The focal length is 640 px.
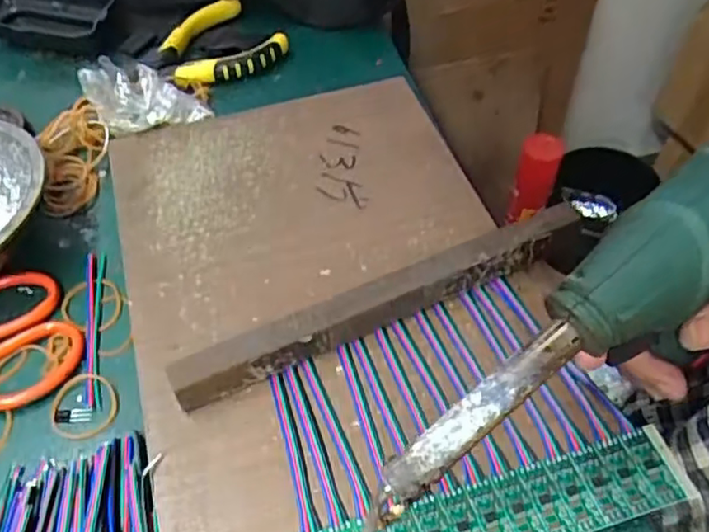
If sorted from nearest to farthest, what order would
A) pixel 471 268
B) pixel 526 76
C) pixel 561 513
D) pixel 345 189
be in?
pixel 561 513 < pixel 471 268 < pixel 345 189 < pixel 526 76

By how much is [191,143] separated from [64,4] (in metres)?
0.202

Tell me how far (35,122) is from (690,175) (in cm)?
45.8

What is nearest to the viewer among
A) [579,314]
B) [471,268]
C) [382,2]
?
[579,314]

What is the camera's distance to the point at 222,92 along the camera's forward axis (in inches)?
17.53

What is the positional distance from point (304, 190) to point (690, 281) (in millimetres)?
217

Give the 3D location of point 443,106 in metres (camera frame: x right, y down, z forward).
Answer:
(0.125, -0.226, 0.929)

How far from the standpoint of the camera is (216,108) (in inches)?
17.15

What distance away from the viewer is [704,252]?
0.706 feet

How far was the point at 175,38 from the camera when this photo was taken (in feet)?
1.501

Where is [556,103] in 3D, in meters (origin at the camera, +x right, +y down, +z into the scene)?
(0.315, -0.255, 1.034)

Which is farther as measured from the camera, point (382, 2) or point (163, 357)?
point (382, 2)

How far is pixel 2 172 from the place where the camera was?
1.243 feet

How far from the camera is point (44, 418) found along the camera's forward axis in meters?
0.296

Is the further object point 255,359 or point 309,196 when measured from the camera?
point 309,196

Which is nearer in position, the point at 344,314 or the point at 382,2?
the point at 344,314

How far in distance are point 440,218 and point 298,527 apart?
0.595ft

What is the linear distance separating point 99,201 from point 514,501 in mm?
288

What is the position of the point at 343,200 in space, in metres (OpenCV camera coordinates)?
(-0.007, -0.037, 0.370)

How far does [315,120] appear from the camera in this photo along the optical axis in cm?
40.9

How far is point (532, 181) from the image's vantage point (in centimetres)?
97.1

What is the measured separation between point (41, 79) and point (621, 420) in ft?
1.465

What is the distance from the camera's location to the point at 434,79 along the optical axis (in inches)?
34.99
